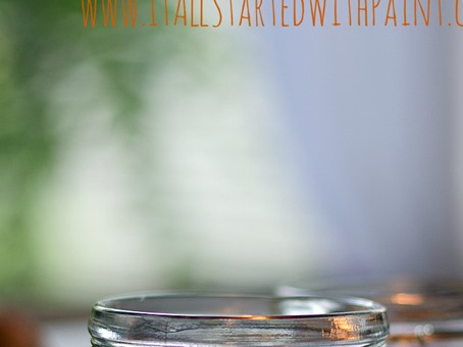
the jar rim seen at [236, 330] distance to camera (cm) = 48.7
